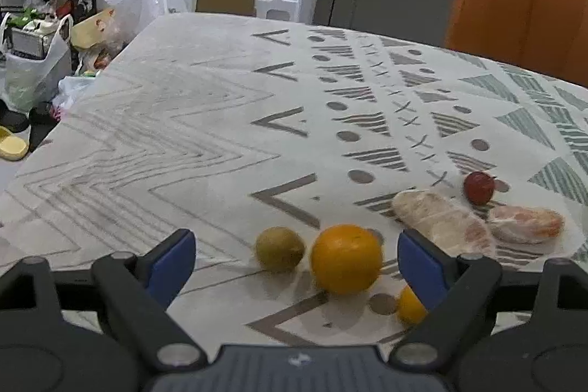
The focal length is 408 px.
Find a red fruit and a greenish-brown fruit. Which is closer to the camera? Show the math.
Red fruit: pixel (479, 188), depth ~ 27.3 cm
Greenish-brown fruit: pixel (279, 248), depth ~ 20.2 cm
Comparison: 20.2 < 27.3
Closer to the camera: greenish-brown fruit
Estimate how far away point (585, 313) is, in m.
0.06
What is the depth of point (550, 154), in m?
0.35
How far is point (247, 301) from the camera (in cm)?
19.4
